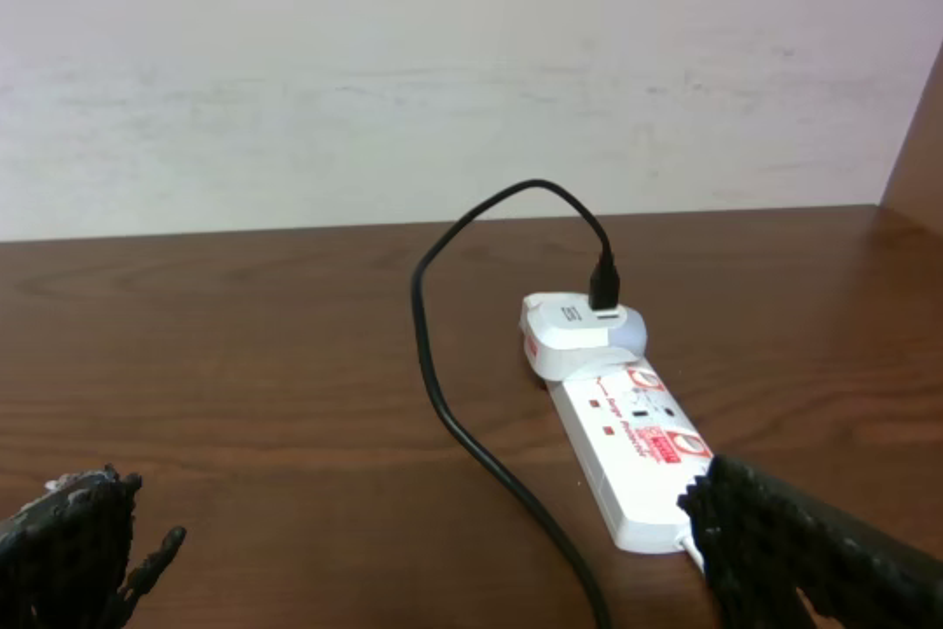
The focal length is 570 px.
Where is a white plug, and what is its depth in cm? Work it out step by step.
Location: (643, 453)
Edges: (566, 294), (682, 539)
Size in the image = sqrt((682 - 566)**2 + (539 - 294)**2) = 271 px
Real size ~ 15.3 cm
Depth = focal length * real size / size in the image = 570 * 15.3 / 271 = 32.2 cm
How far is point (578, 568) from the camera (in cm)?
26.3
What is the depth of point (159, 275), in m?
0.54
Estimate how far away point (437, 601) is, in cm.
25.4
